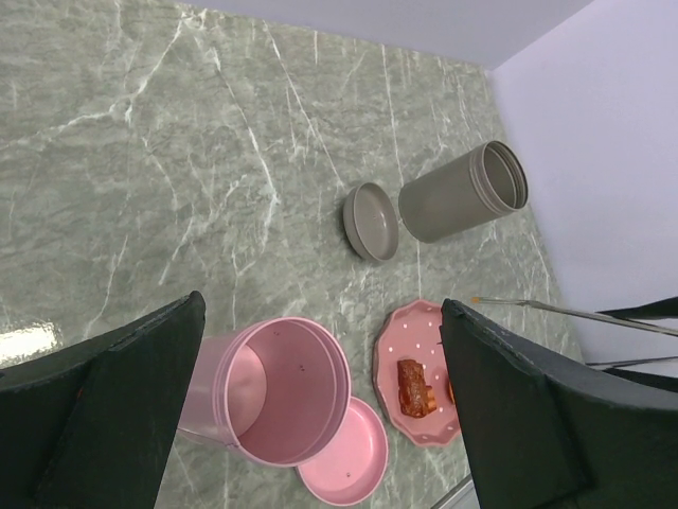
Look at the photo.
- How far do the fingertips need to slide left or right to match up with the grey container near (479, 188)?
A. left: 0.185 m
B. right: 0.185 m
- B
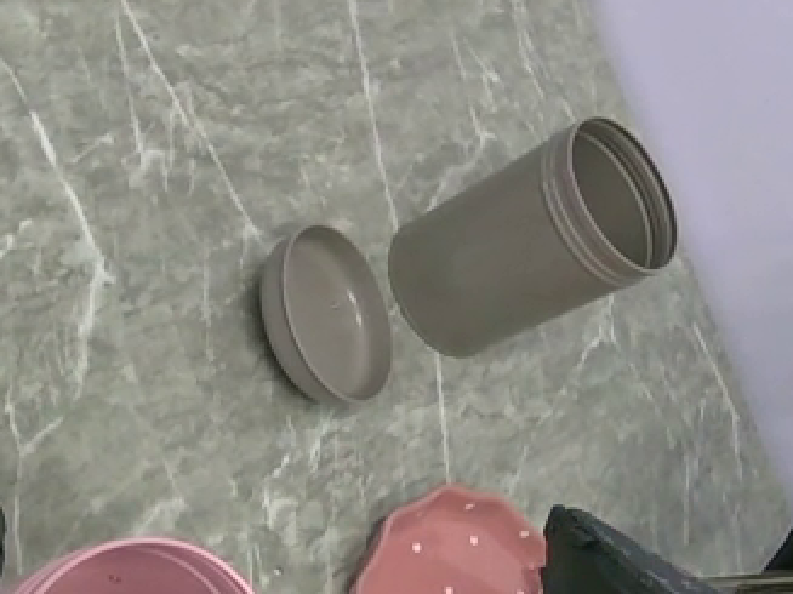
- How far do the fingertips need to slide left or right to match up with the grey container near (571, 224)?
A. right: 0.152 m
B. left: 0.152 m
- A
